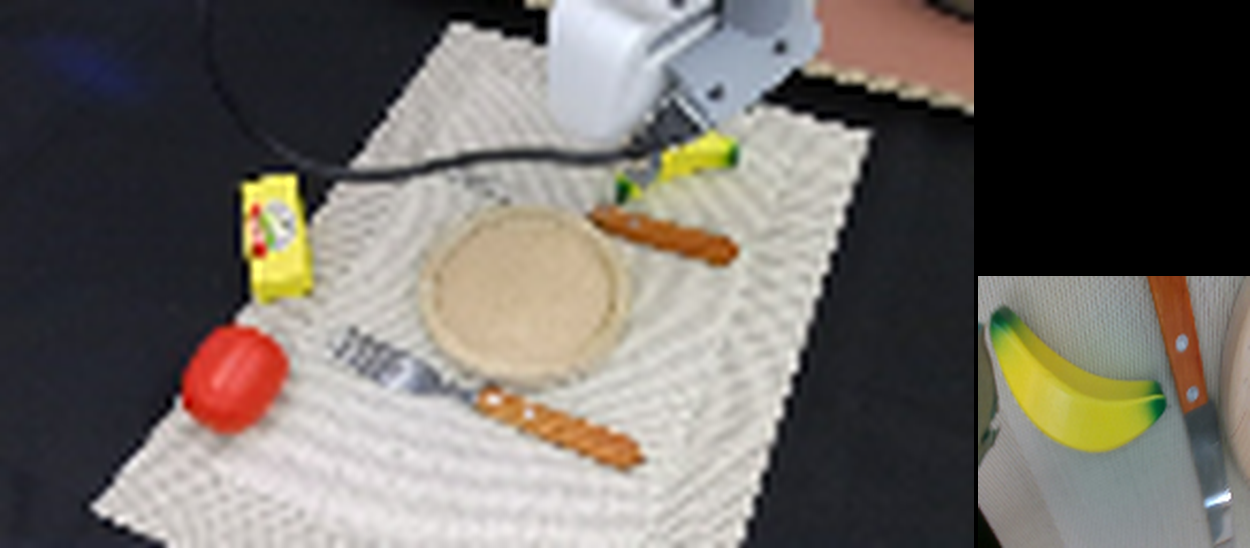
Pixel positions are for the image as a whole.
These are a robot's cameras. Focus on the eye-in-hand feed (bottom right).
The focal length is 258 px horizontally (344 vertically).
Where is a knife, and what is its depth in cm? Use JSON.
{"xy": [1187, 387], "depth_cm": 14.1}
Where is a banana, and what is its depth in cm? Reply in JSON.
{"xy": [1076, 395], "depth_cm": 12.1}
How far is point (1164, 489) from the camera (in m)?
0.166
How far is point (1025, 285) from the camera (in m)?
0.133
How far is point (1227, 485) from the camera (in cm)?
16.2
